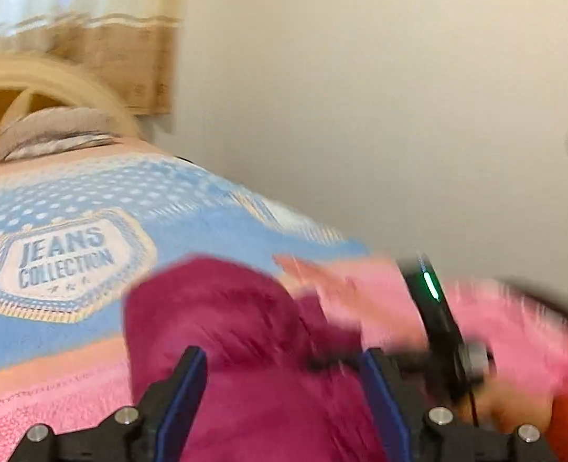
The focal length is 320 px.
Work out how far point (376, 187) is from the green light at (431, 286). In cm, please.
121.8 cm or so.
If you stretched a string from point (440, 314) straight to point (148, 233), how long would it be in cm?
Around 54.4 cm, point to point.
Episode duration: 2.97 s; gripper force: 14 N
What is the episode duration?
The episode duration is 2.97 s.
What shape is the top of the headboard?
The top of the headboard is curved like an arch.
What's the depth to the green light at (431, 286) in cm?
Close to 25.9 cm.
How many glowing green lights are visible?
There is one glowing green light.
which one is more distant point (178, 218) or point (276, 56)
Farther: point (276, 56)
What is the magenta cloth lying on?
The magenta cloth is on the bed.
